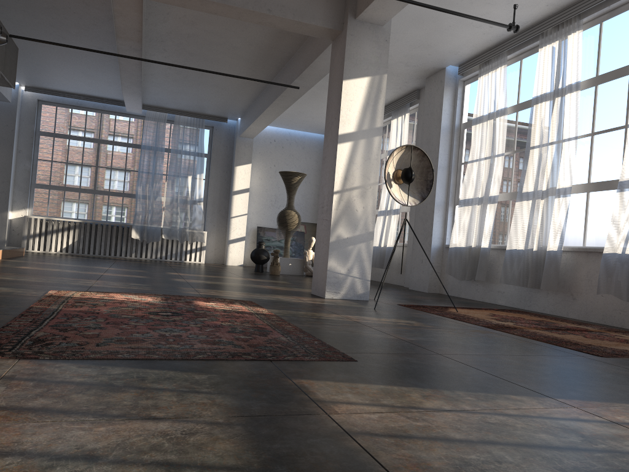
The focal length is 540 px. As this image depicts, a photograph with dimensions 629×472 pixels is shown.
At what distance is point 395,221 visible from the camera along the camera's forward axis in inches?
443

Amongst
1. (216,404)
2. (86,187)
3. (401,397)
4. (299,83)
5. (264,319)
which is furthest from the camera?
(86,187)

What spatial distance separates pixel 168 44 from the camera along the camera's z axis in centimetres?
953

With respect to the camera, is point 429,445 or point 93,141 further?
point 93,141

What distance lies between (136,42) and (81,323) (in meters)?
6.25

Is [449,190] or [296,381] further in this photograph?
[449,190]

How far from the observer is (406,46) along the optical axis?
8.75m

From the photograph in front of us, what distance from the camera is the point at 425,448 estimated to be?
1627 mm

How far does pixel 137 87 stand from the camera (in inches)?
420

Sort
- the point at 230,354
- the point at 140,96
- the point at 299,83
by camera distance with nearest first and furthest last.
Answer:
the point at 230,354 < the point at 299,83 < the point at 140,96

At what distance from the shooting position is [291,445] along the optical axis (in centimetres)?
157

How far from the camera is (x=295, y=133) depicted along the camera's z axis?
15702 millimetres

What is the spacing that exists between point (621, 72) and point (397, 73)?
4.46 meters

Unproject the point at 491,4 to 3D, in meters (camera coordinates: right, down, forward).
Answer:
(2.01, -3.18, 7.12)

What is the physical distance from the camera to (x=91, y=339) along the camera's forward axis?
9.35 ft

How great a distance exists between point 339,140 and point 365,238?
49.5 inches

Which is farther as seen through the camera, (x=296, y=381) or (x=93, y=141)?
(x=93, y=141)

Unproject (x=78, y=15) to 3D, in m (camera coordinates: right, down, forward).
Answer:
(-4.09, -3.66, 8.58)

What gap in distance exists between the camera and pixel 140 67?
30.9 feet

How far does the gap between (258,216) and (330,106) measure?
8630 mm

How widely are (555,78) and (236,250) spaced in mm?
9739

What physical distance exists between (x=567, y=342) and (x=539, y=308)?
3050mm

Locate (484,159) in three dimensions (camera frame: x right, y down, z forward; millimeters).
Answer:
(2346, -1414, 8704)
